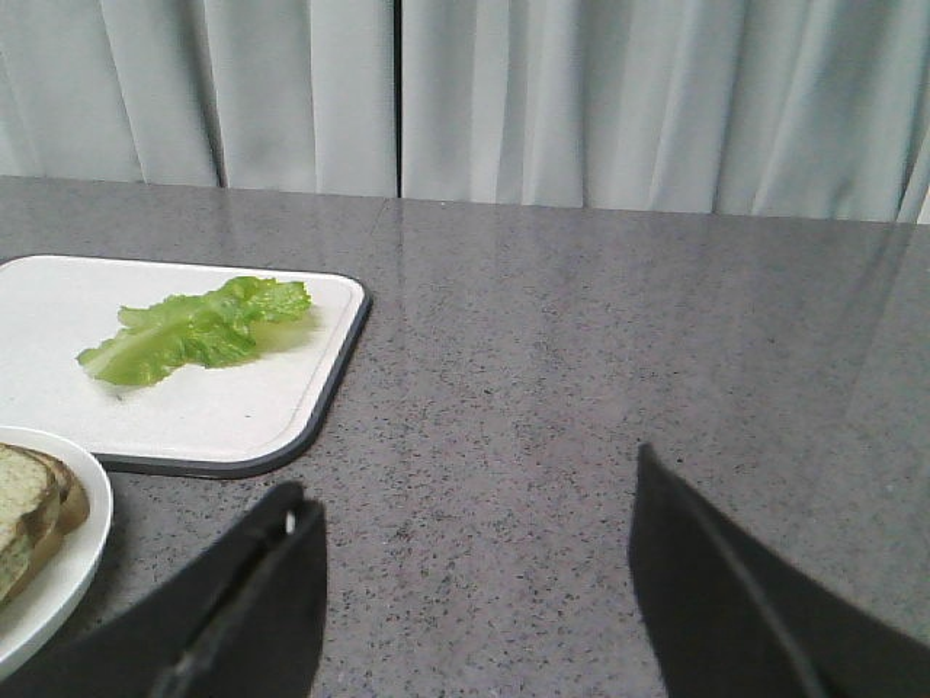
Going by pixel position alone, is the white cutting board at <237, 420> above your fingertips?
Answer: Yes.
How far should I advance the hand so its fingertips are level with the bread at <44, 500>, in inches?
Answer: 7.3 in along the approach axis.
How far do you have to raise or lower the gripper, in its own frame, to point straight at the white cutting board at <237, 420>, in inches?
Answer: For the arm to point straight at the white cutting board at <237, 420>, its up/down shift in gripper coordinates is 5.1 in down.
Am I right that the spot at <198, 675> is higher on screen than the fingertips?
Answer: No.
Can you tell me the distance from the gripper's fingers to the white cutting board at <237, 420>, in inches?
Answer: About 13.5 in from the white cutting board at <237, 420>.
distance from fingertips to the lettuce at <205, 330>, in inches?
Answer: I estimate 16.2 in.
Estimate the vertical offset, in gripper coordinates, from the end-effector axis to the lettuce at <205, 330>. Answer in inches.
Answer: For the arm to point straight at the lettuce at <205, 330>, its up/down shift in the gripper's frame is 3.9 in down.
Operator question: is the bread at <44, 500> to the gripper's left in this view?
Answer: Yes
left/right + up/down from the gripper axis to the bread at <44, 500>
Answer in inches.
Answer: Aligning the claw with the bread at <44, 500> in the gripper frame takes 7.7 in left and 4.7 in down.
